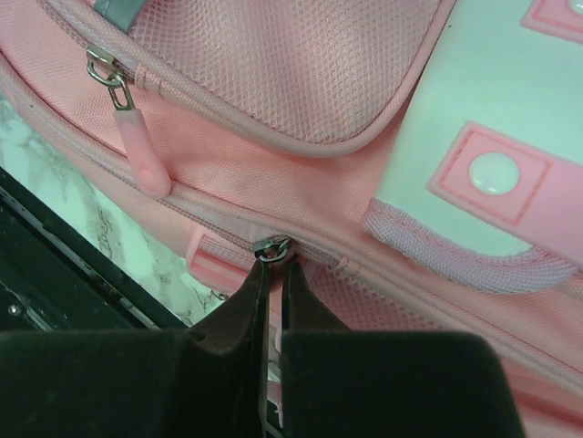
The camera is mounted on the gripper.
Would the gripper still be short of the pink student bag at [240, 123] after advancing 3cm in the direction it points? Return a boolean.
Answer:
false
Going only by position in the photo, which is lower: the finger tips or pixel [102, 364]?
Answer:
pixel [102, 364]
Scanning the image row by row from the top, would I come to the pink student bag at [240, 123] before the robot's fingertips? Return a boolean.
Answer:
true
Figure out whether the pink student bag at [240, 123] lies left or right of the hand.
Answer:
left
